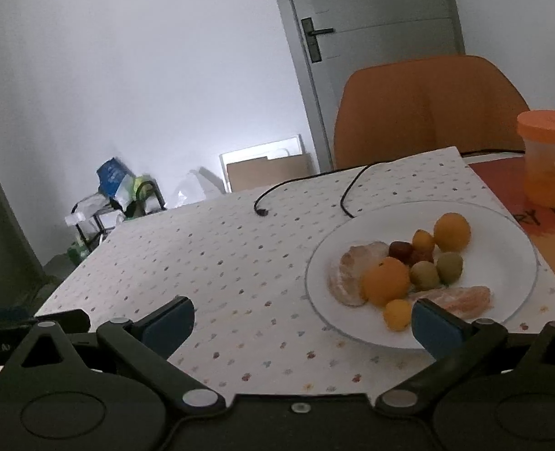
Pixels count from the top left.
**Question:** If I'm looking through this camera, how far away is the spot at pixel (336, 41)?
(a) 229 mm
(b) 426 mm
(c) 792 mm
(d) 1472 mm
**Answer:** d

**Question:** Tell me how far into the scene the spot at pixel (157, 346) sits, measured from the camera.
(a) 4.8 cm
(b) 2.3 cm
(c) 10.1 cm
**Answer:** c

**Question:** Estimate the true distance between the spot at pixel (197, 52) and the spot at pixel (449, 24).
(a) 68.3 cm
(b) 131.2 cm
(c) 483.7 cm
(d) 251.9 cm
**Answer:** b

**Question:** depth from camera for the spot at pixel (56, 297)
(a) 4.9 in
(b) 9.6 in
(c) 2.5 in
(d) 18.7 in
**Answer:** d

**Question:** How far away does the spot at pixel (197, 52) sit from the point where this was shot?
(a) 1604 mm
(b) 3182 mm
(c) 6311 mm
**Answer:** a

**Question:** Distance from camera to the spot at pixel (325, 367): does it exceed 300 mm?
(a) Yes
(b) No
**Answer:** b

